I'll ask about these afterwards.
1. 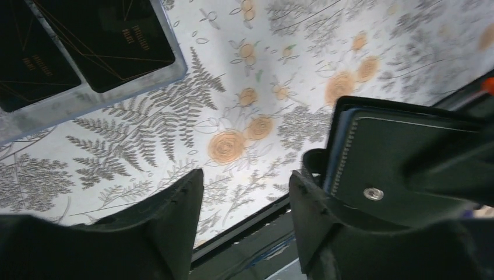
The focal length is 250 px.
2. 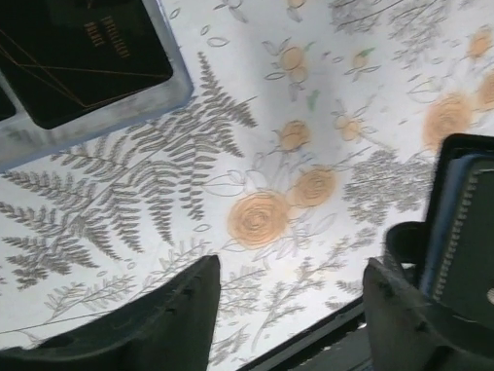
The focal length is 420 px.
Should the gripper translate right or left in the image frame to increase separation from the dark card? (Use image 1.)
right
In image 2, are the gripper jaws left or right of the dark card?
right
